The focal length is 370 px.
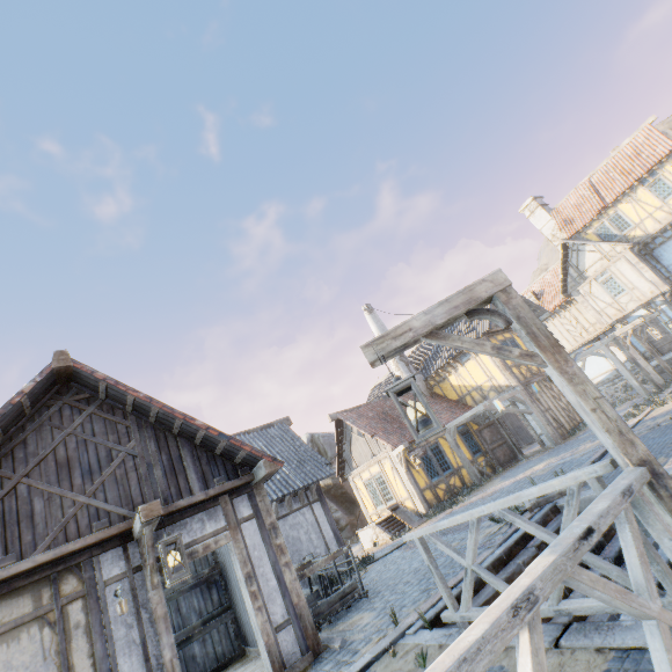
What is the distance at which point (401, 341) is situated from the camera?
11.5 ft

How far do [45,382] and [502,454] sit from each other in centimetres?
1884

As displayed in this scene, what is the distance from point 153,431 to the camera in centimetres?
683

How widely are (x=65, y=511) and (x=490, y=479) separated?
16.8 m

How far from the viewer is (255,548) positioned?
22.1 feet

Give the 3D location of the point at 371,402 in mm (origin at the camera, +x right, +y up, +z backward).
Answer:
(1874, -3607, -20092)

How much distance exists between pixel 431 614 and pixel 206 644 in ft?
20.8

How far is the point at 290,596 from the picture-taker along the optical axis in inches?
258

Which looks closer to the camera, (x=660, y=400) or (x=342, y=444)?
(x=660, y=400)

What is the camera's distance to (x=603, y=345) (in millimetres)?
17674

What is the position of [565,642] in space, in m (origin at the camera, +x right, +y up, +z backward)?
(2.02, -2.70, -3.37)

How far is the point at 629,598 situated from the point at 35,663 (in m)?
6.81

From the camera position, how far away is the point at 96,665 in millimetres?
5051

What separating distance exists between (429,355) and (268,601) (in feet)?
61.1

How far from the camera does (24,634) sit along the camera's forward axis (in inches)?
193

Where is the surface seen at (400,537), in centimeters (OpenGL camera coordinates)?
(241, -761, -1421)

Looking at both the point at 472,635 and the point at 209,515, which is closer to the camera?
the point at 472,635

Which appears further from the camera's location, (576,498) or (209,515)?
(209,515)

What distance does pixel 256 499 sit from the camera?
23.6 ft

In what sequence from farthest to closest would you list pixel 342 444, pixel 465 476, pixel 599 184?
1. pixel 599 184
2. pixel 342 444
3. pixel 465 476

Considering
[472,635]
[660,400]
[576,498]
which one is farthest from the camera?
[660,400]

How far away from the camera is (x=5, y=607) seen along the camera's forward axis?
16.3 feet

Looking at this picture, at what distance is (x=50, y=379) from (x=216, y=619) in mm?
7035
